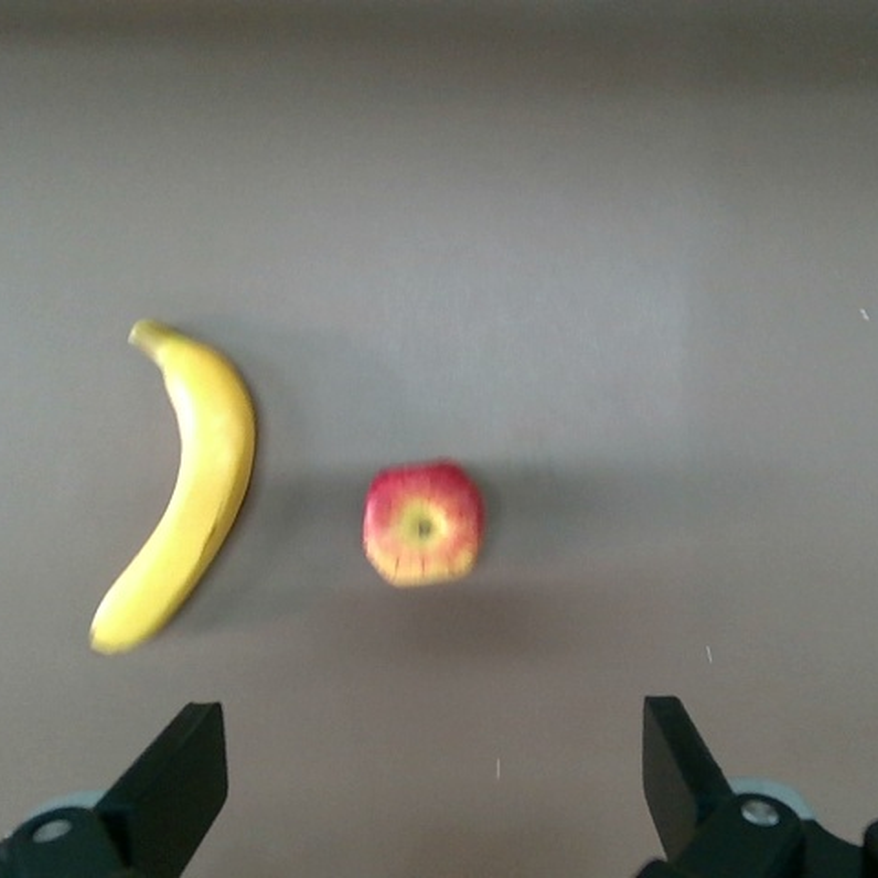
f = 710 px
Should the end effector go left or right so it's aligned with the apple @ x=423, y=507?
left

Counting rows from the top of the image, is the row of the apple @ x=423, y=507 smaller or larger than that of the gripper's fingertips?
smaller

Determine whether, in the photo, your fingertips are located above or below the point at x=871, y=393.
below

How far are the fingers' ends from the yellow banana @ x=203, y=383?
30.1 cm

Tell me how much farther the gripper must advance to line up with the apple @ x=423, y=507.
21.5 cm

